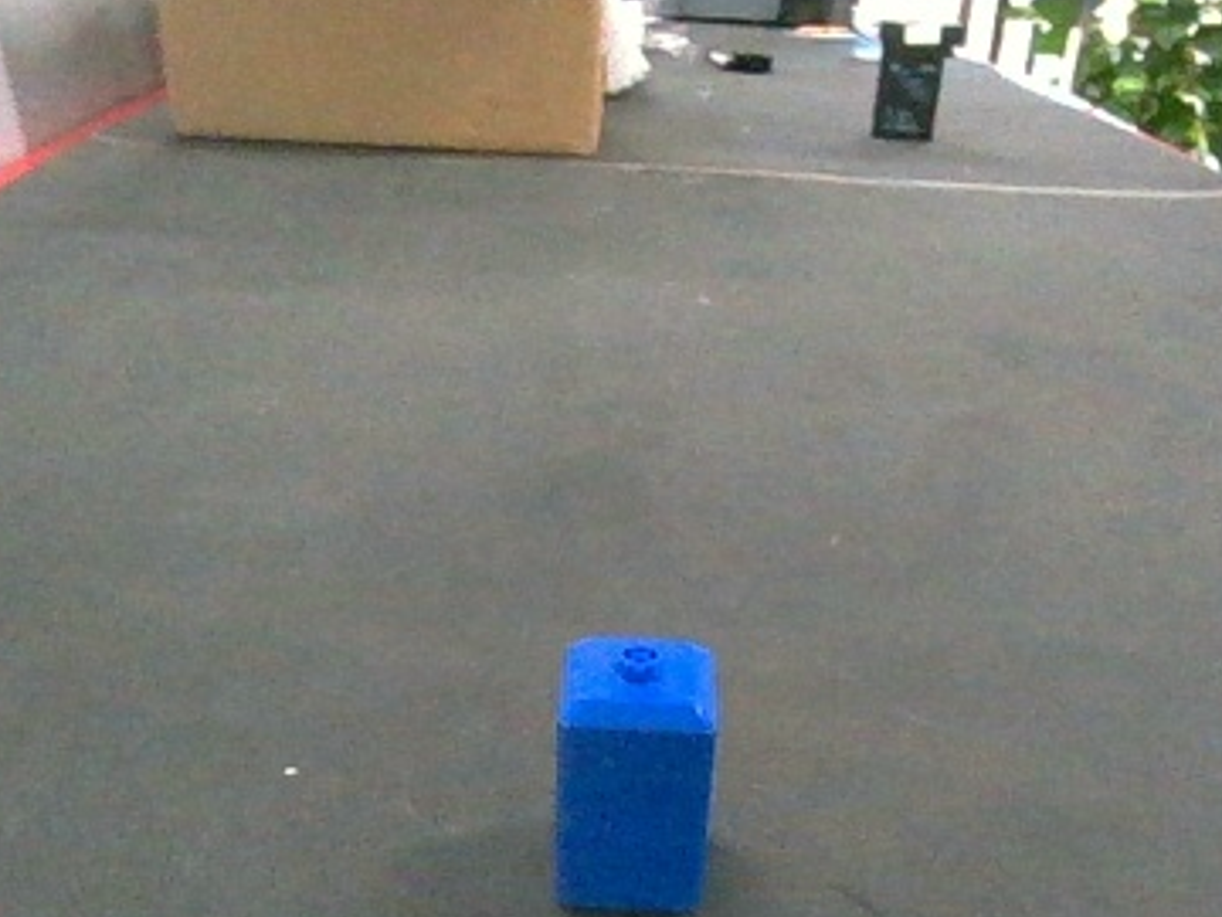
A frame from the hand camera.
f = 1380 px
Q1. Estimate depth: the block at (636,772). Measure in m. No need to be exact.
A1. About 0.39 m

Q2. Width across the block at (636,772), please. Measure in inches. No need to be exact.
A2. About 2 in

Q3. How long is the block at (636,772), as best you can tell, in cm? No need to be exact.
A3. About 8 cm

